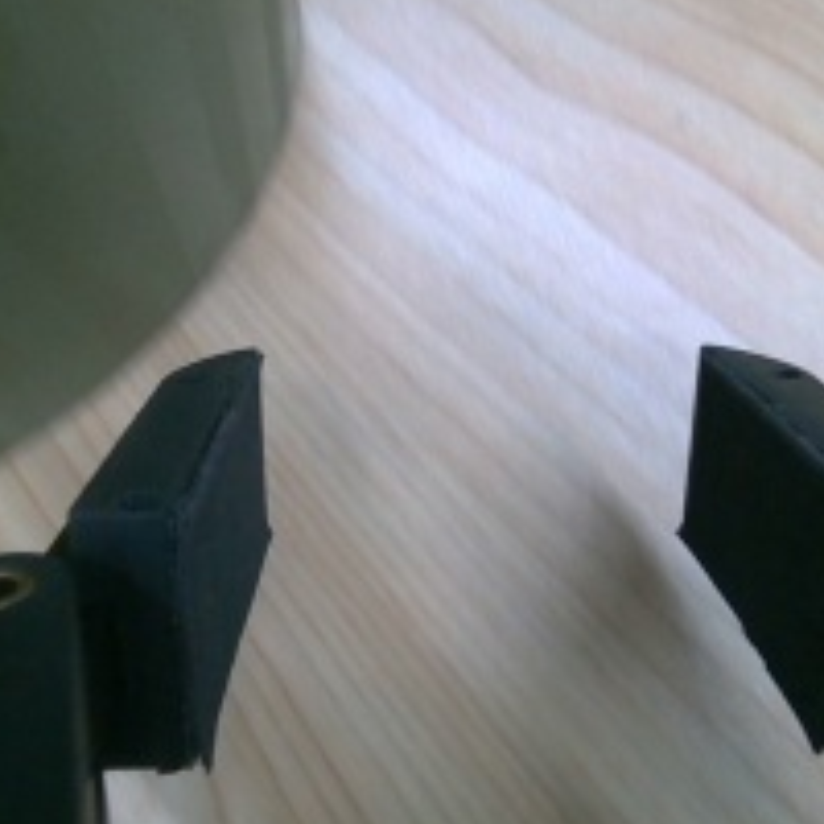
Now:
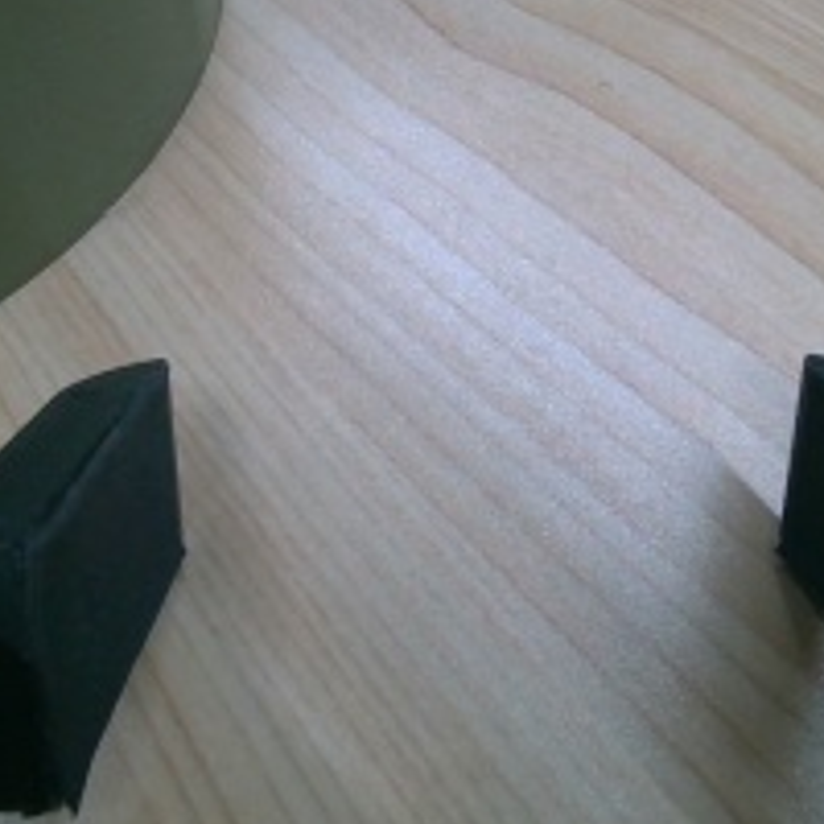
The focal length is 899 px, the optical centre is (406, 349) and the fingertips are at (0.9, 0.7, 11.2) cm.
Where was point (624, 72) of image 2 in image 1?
[702, 105]
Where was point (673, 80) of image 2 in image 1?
[751, 113]
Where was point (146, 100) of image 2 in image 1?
[241, 149]
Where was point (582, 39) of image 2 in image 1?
[659, 68]
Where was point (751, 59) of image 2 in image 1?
out of view
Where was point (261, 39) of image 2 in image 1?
[344, 79]
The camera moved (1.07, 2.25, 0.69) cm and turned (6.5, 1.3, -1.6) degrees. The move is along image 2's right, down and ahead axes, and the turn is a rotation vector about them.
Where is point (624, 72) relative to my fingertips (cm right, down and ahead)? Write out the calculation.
In image 1: (702, 105)
Lens distortion: small
Corrected for the turn = (702, 105) rotated by (-6.5, -1.3, 1.6) degrees = (678, 221)
Disparity in y = 221 - 72 = 149 px
Pixels from centre = 221 - 349 = -128 px
Depth = (focal length × move down - pixels from centre × move ahead) / disparity = (899 × 2.25 - (-128) × 0.69) / 149 = (2022.75 - (-88.32)) / 149 = 2111.07 / 149 = 14.2 cm
Right of the camera = (x - centre x) × depth / focal length = (624 - 406) × 14.2 / 899 = 3.4 cm
Down from the camera = (y - centre y) × depth / focal length = (72 - 349) × 14.2 / 899 = -4.4 cm
From the fingertips = (right, down, depth) - fingertips = (3.4, -4.4, 14.2) - (0.9, 0.7, 11.2) = (2.5, -5.1, 3.0) cm
Between the fingers? no
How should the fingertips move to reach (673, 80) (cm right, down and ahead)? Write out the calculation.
In image 1: (751, 113)
Lens distortion: small
Corrected for the turn = (751, 113) rotated by (-6.5, -1.3, 1.6) degrees = (725, 230)
Disparity in y = 230 - 80 = 150 px
Pixels from centre = 230 - 349 = -119 px
Depth = (focal length × move down - pixels from centre × move ahead) / disparity = (899 × 2.25 - (-119) × 0.69) / 150 = (2022.75 - (-82.11)) / 150 = 2104.86 / 150 = 14.0 cm
Right of the camera = (x - centre x) × depth / focal length = (673 - 406) × 14.0 / 899 = 4.2 cm
Down from the camera = (y - centre y) × depth / focal length = (80 - 349) × 14.0 / 899 = -4.2 cm
From the fingertips = (right, down, depth) - fingertips = (4.2, -4.2, 14.0) - (0.9, 0.7, 11.2) = (3.3, -4.9, 2.8) cm
Between the fingers? no
